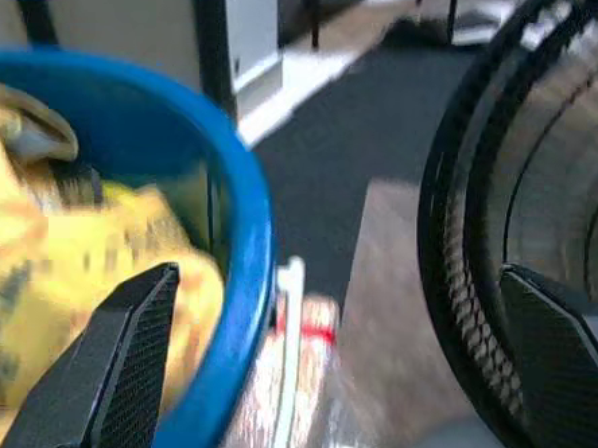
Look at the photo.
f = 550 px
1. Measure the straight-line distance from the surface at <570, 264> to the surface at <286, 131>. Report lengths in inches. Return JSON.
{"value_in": 36.7}
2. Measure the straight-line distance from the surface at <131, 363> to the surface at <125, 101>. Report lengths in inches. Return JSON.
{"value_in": 8.4}
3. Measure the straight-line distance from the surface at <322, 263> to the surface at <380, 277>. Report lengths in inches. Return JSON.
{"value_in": 3.7}
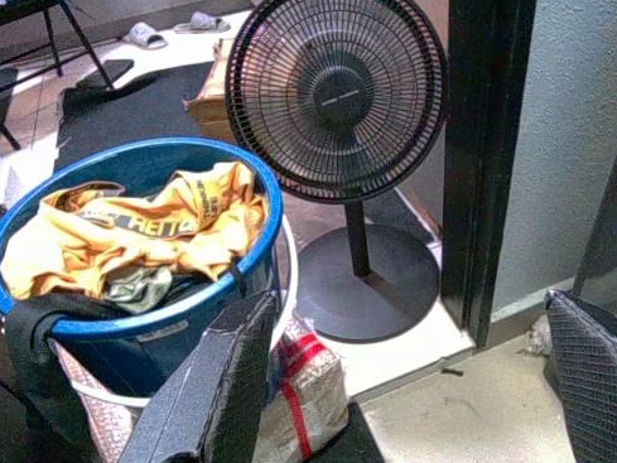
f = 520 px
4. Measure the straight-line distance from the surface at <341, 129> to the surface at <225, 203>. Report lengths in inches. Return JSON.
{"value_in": 10.7}
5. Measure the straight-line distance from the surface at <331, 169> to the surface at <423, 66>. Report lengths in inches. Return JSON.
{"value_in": 7.9}
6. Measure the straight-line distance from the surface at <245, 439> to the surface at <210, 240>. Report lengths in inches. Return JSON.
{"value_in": 18.2}
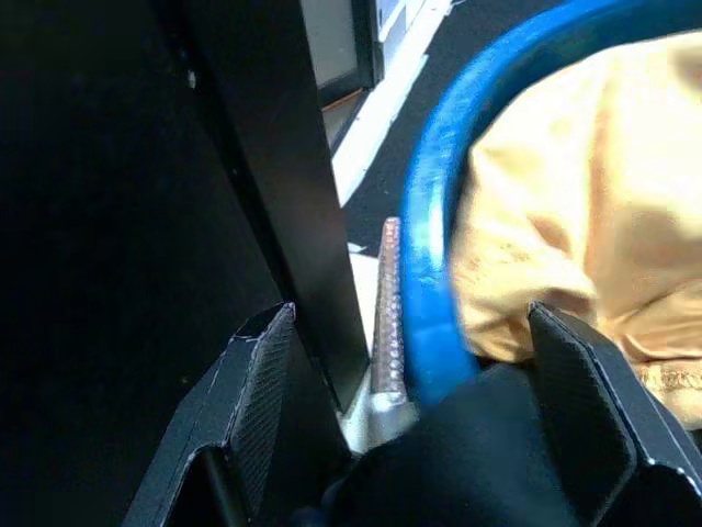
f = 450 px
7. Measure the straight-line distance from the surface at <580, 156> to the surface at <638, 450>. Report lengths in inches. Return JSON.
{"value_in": 4.1}
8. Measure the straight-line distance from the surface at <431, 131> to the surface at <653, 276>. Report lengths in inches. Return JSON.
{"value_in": 3.3}
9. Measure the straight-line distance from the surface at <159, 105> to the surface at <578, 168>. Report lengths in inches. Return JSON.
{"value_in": 6.3}
